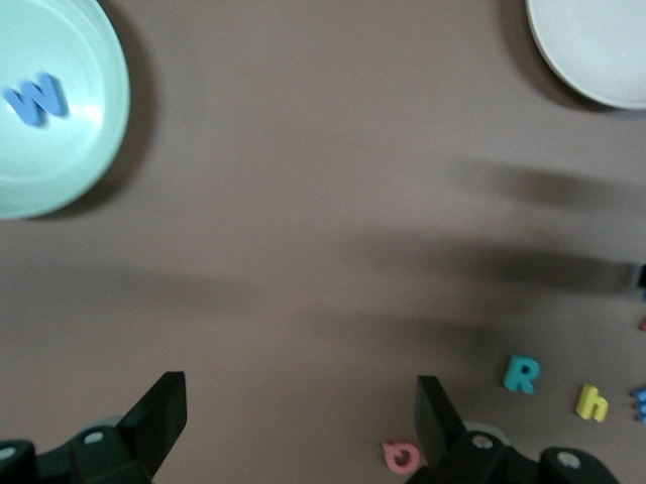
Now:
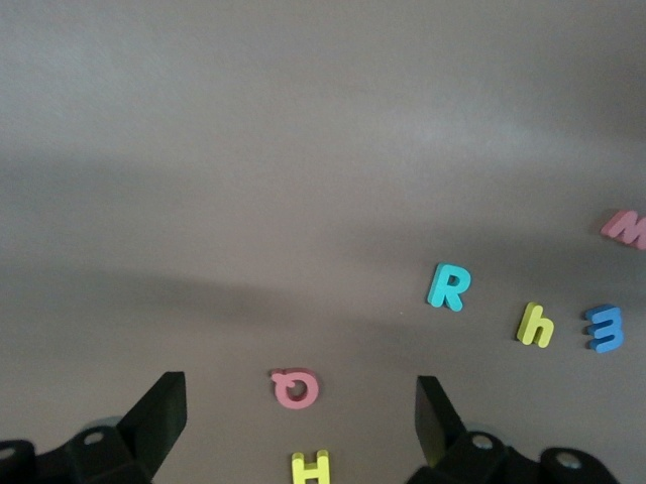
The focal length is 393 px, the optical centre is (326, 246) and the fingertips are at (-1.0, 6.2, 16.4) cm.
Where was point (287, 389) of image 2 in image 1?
[395, 457]
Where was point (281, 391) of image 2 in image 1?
[389, 458]
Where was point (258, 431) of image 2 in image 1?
out of view
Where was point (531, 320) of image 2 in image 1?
[588, 398]
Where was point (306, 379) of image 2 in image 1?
[410, 450]
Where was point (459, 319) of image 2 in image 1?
[530, 399]
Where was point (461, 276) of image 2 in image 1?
[532, 366]
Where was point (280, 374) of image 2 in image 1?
[389, 445]
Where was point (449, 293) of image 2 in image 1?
[522, 380]
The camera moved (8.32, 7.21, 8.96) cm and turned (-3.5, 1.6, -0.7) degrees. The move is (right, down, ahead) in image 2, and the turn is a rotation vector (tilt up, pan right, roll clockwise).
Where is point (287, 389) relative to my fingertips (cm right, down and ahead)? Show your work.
In image 1: (395, 457)
Lens distortion: small
With the camera's turn undone = (395, 457) rotated by (3.5, -1.6, 0.7) degrees = (379, 427)
Shift in x = 379 - 287 = 92 px
Pixels from centre = 379 - 326 = 53 px
Depth = (focal length * move right - pixels from centre * move ahead) / shift = (393 * 8.32 - 53 * 8.96) / 92 = (3269.76 - 474.88) / 92 = 2794.88 / 92 = 30.4 cm
Right of the camera = (x - centre x) * depth / focal length = (287 - 326) * 30.4 / 393 = -3.0 cm
Down from the camera = (y - centre y) * depth / focal length = (389 - 246) * 30.4 / 393 = 11.1 cm
Offset = (right, down, depth) - fingertips = (-3.0, 11.1, 30.4) - (-1.0, 6.2, 16.4) = (-2.0, 4.9, 14.0) cm
Would the fingertips close on that exact spot? no
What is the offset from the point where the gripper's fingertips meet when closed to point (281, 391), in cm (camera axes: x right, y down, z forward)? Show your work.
In image 1: (389, 458)
Lens distortion: small
With the camera's turn undone = (389, 458) rotated by (3.5, -1.6, 0.7) degrees = (374, 428)
Shift in x = 374 - 281 = 93 px
Pixels from centre = 374 - 326 = 48 px
Depth = (focal length * move right - pixels from centre * move ahead) / shift = (393 * 8.32 - 48 * 8.96) / 93 = (3269.76 - 430.08) / 93 = 2839.68 / 93 = 30.5 cm
Right of the camera = (x - centre x) * depth / focal length = (281 - 326) * 30.5 / 393 = -3.5 cm
Down from the camera = (y - centre y) * depth / focal length = (391 - 246) * 30.5 / 393 = 11.3 cm
Offset = (right, down, depth) - fingertips = (-3.5, 11.3, 30.5) - (-1.0, 6.2, 16.4) = (-2.5, 5.1, 14.1) cm
Would the fingertips close on that exact spot? no
